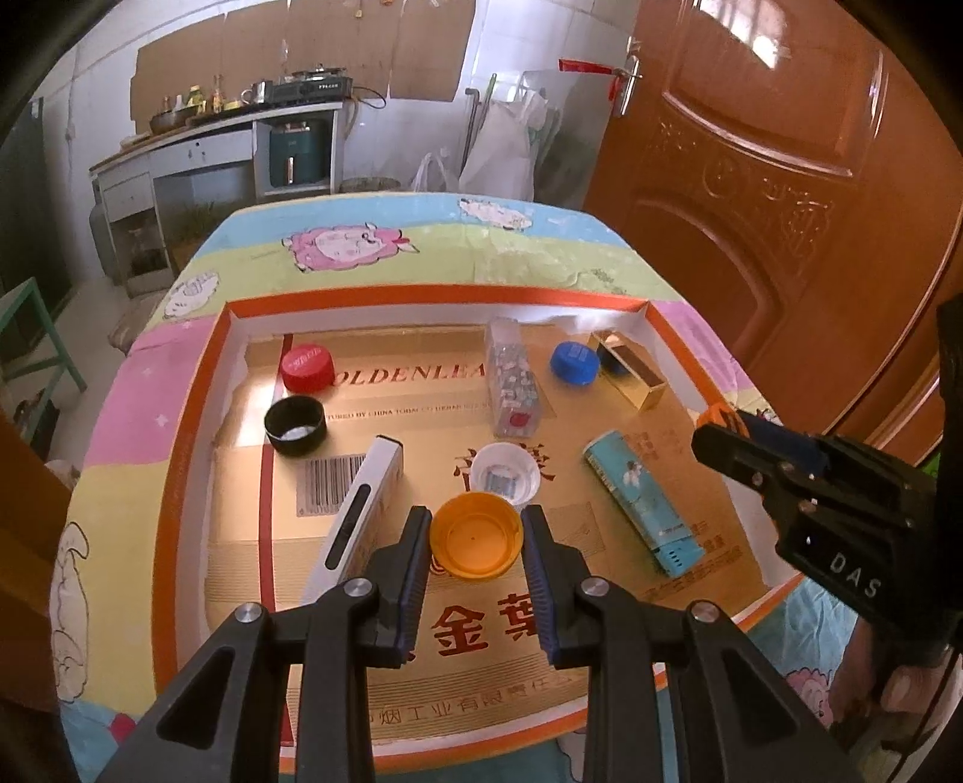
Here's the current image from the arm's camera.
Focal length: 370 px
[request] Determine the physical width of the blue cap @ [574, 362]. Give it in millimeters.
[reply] About 32 mm.
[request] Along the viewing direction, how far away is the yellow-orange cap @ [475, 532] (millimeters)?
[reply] About 118 mm.
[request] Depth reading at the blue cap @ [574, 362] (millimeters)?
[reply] About 215 mm.
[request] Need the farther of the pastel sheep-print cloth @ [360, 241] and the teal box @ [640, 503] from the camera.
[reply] The pastel sheep-print cloth.
